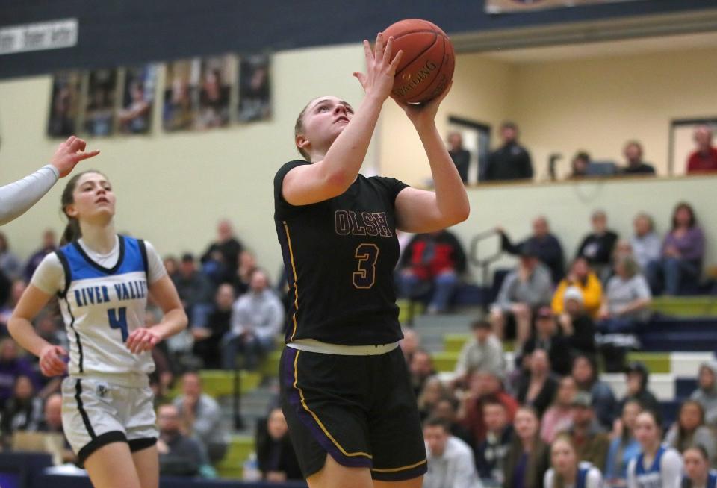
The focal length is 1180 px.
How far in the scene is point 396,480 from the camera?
13.8 feet

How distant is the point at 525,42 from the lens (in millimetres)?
16125

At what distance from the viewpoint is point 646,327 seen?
524 inches

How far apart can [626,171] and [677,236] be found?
60.4 inches

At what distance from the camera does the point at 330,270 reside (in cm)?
415

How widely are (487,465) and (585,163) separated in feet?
21.1

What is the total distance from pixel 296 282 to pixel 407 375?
0.56m

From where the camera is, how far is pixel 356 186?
439 cm

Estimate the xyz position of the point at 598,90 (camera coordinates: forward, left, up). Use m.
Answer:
(18.86, -3.85, 2.46)

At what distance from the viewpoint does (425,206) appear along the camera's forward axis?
4.43 meters

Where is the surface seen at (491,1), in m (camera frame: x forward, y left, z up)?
(16.02, -1.81, 3.30)

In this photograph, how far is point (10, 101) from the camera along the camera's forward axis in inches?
772

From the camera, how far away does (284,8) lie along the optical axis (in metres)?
17.7

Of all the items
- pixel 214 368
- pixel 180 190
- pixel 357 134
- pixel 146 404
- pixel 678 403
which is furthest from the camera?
pixel 180 190

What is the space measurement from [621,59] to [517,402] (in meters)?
8.55

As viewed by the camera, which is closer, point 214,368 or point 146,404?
point 146,404

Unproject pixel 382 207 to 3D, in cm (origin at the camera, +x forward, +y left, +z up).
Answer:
(439, -9, 14)

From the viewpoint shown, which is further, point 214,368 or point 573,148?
point 573,148

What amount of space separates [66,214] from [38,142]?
14.2 m

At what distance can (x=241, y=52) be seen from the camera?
18.0 m

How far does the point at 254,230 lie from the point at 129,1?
15.3ft

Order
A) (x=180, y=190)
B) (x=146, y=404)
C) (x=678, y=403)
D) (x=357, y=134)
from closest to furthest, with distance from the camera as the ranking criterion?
(x=357, y=134) → (x=146, y=404) → (x=678, y=403) → (x=180, y=190)

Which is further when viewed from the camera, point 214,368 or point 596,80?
point 596,80
